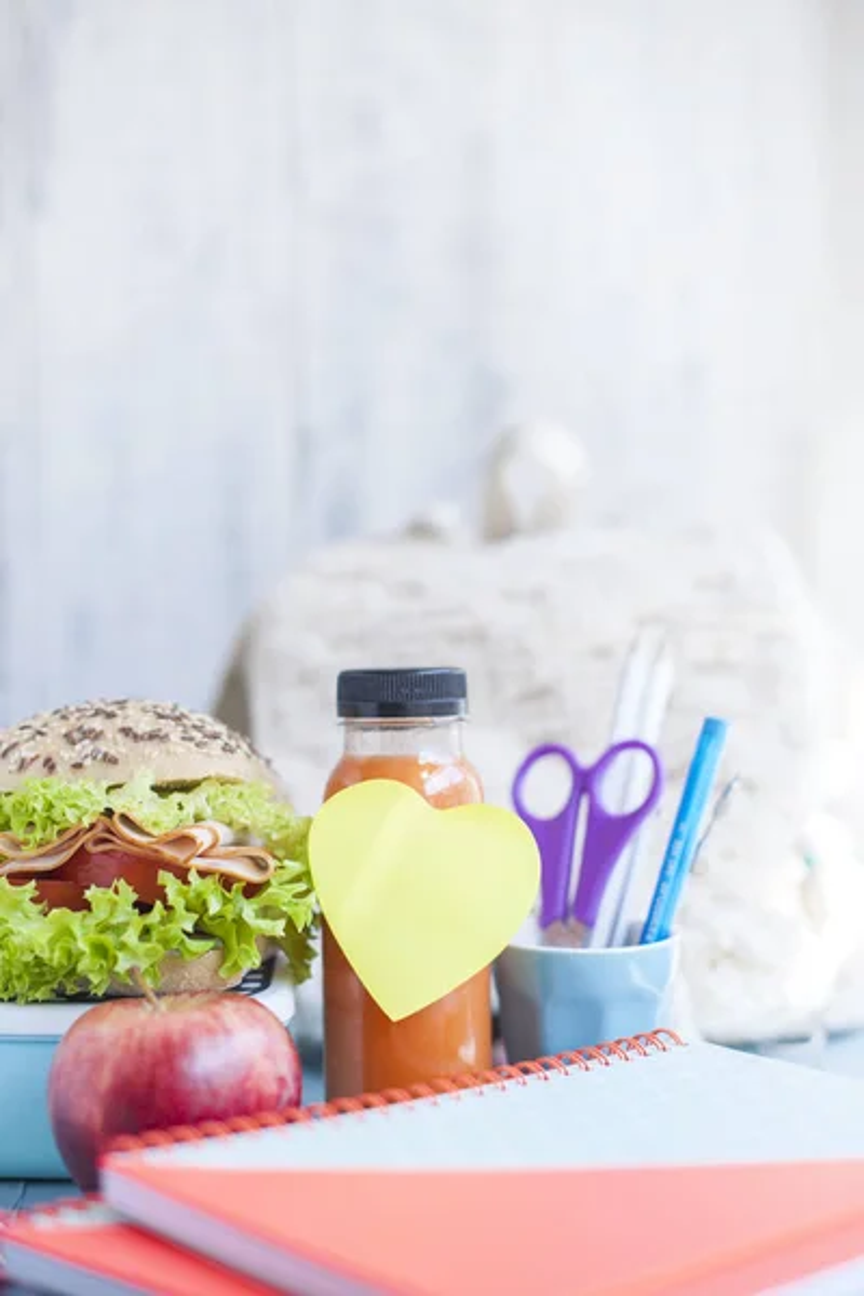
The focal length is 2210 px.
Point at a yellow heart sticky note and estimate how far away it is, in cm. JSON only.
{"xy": [420, 888], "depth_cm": 69.9}
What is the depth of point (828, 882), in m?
0.883
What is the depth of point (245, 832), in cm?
76.3
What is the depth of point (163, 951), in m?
0.686
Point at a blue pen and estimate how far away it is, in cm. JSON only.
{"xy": [685, 830], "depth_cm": 72.9}
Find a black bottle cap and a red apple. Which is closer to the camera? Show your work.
Black bottle cap: at (402, 694), depth ≈ 69.9 cm
Red apple: at (165, 1070), depth ≈ 63.0 cm
Comparison: 63.0 < 69.9
Answer: red apple
